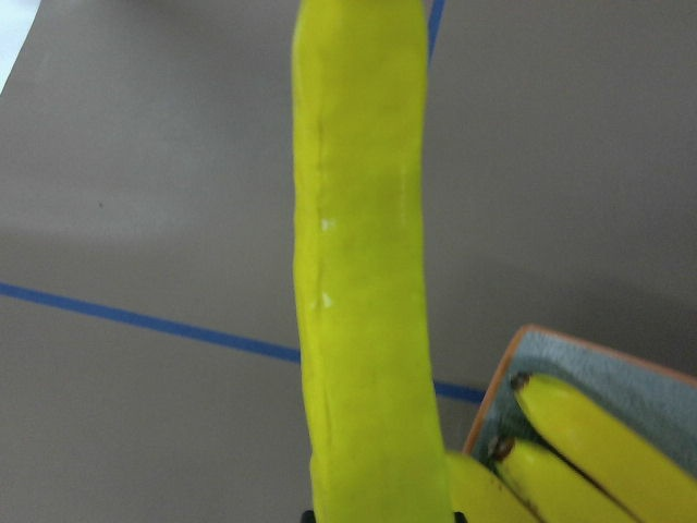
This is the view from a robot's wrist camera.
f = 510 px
How much distance separates the camera from the point at 465,416? Use a full sentence. Answer: In this image, the depth of the point at 465,416 is roughly 349 millimeters.
Range to the point at 233,108? Use a full sentence. Answer: The point at 233,108 has a depth from the camera of 405 millimeters.
Need depth of the point at 366,223 from the camera. Use a full sentence. Answer: The photo places the point at 366,223 at a depth of 137 millimeters.
distance camera the point at 111,506
Use a full sentence. Answer: Seen from the camera, the point at 111,506 lies at a depth of 421 millimeters.
Give the 3D distance separating the point at 233,108 and the point at 527,242. Use a full sentence. Answer: The distance from the point at 233,108 to the point at 527,242 is 248 millimeters.
